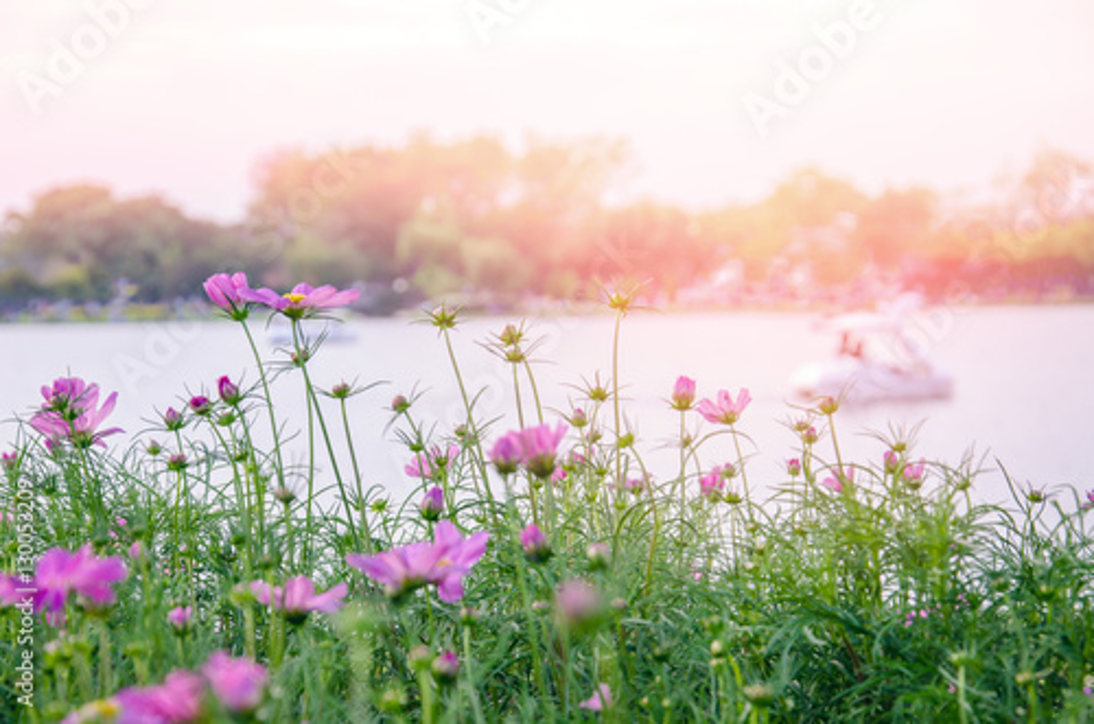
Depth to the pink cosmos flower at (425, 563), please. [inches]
30.7 inches
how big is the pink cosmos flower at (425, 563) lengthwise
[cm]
7.0 centimetres
